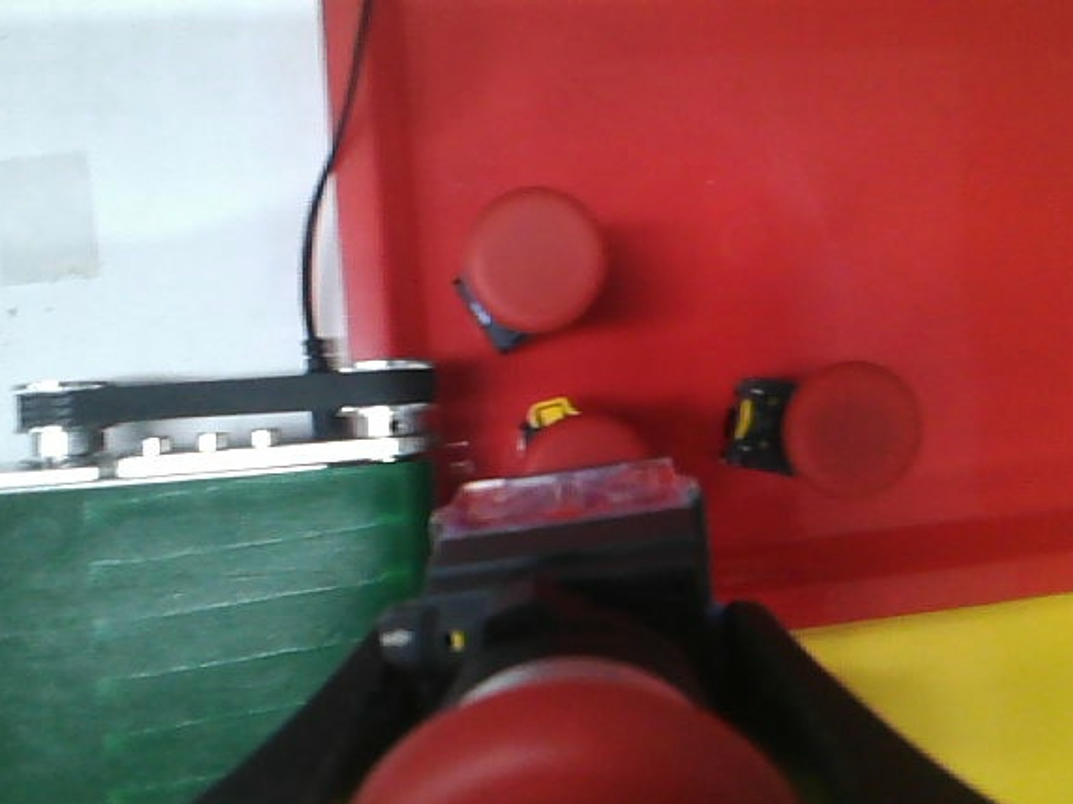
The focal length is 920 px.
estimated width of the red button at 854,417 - 3.7 centimetres
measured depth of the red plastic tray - 33.3 centimetres
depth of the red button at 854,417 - 25.0 centimetres
